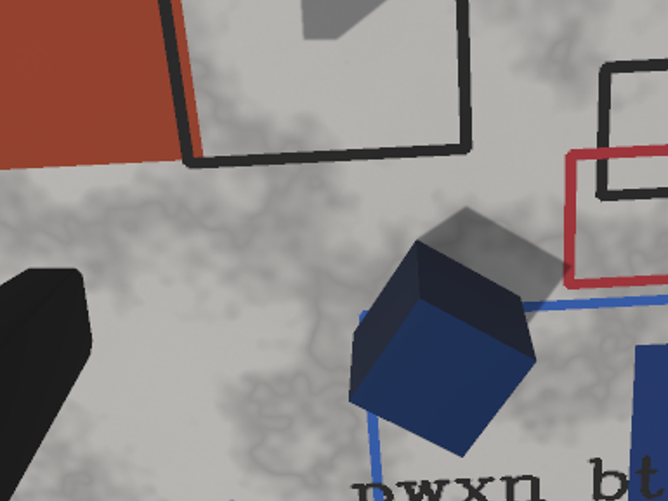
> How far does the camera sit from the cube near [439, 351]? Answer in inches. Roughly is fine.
Roughly 7 inches
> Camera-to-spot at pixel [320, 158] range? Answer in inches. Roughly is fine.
Roughly 8 inches
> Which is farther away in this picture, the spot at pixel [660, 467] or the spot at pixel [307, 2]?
The spot at pixel [660, 467]
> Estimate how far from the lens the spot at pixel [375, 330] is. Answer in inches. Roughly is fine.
Roughly 8 inches
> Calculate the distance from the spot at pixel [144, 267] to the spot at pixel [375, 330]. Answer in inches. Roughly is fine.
Roughly 2 inches
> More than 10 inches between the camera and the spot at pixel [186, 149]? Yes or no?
No
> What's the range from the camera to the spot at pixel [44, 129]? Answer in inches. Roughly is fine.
Roughly 8 inches
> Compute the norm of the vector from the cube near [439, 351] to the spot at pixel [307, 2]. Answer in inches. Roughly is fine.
Roughly 3 inches
